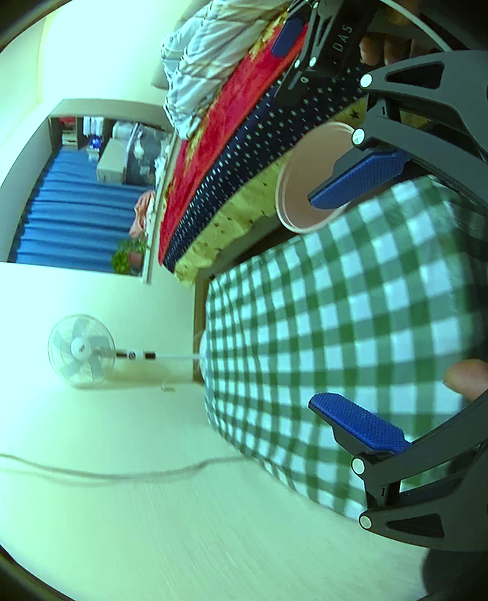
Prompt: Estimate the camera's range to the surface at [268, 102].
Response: Approximately 33.2 cm.

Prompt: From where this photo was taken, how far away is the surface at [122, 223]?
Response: Maybe 217.2 cm.

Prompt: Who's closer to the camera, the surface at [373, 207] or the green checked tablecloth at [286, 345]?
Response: The surface at [373, 207] is in front.

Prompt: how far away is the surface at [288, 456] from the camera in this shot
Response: The surface at [288, 456] sits about 33.0 cm away.

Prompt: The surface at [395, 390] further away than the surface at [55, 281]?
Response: No.

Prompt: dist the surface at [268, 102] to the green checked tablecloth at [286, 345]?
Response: The distance is about 47.8 cm.

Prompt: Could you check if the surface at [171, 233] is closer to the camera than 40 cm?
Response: No.

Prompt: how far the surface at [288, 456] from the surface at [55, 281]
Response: Straight line: 180.6 cm.

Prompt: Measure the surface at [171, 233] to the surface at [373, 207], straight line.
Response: It comes to 83.6 cm.

